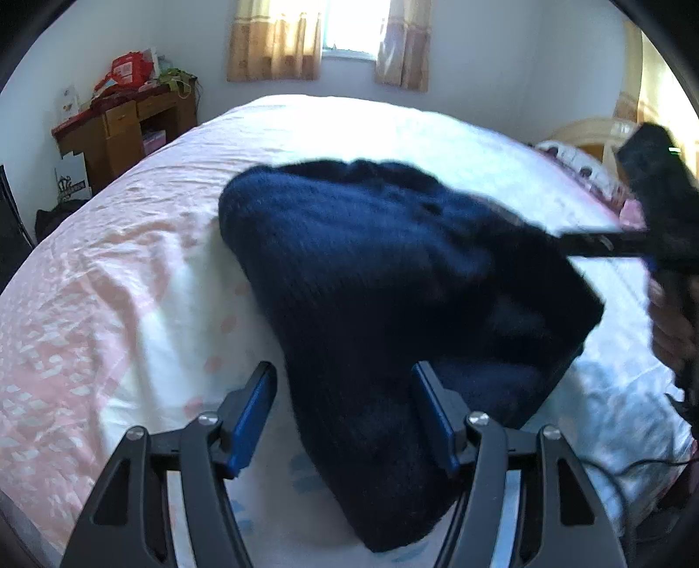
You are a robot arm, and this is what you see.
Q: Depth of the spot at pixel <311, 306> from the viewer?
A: Maybe 11 cm.
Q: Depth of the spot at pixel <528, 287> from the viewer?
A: Maybe 12 cm.
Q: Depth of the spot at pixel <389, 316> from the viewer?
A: Maybe 12 cm.
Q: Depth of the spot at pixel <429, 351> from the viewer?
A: Maybe 12 cm.
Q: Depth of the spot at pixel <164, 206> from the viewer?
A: Maybe 27 cm.
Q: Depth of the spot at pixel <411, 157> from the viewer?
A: Maybe 48 cm.
